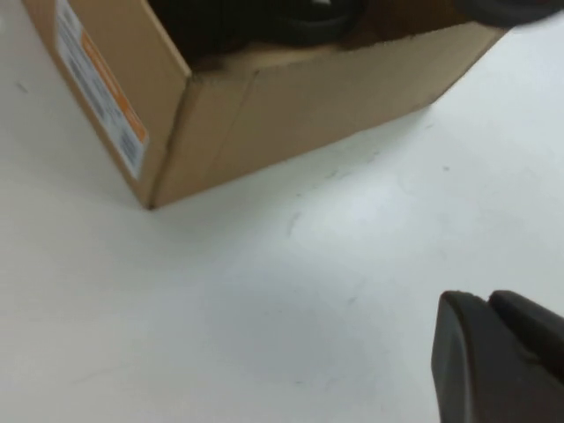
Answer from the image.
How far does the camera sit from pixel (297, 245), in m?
0.385

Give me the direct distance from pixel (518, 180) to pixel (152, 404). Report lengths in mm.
398

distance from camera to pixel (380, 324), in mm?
379

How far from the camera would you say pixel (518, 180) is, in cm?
51.9

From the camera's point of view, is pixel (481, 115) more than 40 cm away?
yep

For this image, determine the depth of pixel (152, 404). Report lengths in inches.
11.8

